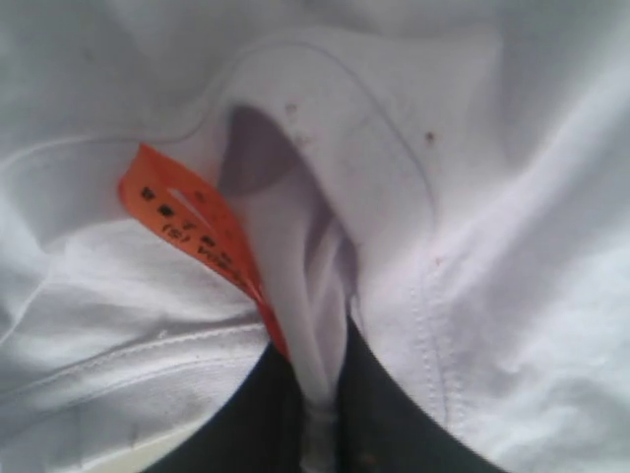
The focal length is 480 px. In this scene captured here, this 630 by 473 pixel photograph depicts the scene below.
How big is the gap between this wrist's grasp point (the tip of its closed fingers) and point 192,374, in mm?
38

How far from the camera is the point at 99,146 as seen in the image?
0.367 ft

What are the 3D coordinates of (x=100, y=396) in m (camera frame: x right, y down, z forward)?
(-0.059, 0.049, 0.136)

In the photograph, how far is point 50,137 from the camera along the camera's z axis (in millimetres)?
111

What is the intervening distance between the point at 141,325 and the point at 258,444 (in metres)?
0.074

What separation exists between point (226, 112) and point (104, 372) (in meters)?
0.079

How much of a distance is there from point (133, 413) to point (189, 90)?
89mm

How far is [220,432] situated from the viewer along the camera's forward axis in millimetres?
70

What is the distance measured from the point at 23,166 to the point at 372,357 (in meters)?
0.088

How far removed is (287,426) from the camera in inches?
2.85

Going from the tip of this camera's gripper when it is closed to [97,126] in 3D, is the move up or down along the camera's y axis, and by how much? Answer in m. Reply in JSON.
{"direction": "up", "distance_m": 0.055}

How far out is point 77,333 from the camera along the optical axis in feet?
0.422

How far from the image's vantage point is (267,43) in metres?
0.105

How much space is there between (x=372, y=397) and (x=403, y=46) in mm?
72

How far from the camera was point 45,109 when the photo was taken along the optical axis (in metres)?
0.110

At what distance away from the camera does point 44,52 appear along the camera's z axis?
0.108m

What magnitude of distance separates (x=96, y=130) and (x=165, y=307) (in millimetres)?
48

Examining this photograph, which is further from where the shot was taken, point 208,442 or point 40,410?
point 40,410

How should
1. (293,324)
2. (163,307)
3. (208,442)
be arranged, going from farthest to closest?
1. (163,307)
2. (293,324)
3. (208,442)

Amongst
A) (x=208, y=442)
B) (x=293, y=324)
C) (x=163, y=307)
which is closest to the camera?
(x=208, y=442)

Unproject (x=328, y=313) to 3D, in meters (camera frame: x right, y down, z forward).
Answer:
(0.003, 0.021, 0.108)

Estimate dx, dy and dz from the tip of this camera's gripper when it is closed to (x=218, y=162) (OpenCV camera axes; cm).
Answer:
(-2.3, -4.7, -1.1)

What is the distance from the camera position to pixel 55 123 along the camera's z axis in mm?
111

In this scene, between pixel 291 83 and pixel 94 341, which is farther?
pixel 94 341

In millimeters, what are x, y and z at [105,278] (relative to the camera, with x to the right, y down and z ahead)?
(-52, 15, 123)

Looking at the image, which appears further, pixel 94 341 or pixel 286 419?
pixel 94 341
